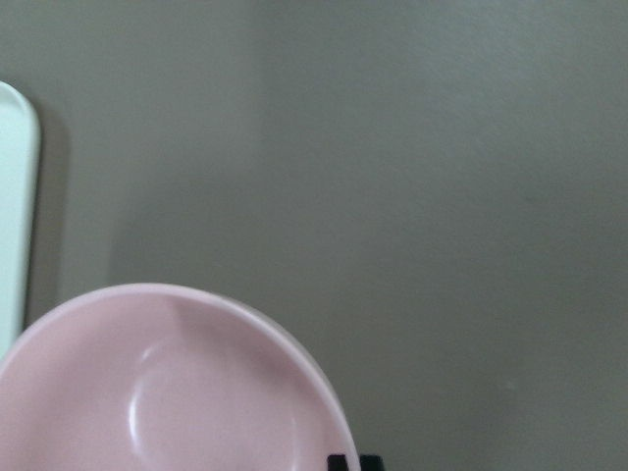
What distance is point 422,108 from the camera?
0.776ft

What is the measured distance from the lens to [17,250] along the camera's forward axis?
0.901 feet

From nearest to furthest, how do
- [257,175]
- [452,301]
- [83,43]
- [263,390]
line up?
[263,390] → [452,301] → [257,175] → [83,43]

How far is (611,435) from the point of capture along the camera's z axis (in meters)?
0.211

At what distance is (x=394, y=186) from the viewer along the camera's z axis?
237mm

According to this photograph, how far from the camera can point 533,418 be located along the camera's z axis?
218 millimetres

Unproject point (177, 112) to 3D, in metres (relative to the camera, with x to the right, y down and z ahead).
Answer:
(-0.080, -0.071, 0.263)

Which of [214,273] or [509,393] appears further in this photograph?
[214,273]

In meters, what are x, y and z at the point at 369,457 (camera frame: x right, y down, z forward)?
(0.021, 0.085, 0.172)

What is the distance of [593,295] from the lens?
21.6 cm

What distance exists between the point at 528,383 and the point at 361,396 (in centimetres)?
8.1

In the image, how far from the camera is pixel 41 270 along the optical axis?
0.274 meters

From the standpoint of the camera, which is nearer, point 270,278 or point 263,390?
point 263,390

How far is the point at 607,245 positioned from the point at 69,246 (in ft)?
0.959

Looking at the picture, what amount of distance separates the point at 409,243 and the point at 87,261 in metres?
0.187

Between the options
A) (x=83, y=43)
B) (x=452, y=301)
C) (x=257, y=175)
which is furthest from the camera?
(x=83, y=43)

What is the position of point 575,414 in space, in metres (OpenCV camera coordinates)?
(0.124, 0.086, 0.215)

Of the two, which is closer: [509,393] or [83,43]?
[509,393]

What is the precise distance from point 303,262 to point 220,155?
7.7cm

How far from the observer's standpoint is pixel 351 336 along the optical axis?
0.778ft

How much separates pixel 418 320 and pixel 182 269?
0.133 metres

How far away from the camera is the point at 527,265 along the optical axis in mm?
223

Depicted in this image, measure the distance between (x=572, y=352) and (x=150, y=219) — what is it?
0.232 meters
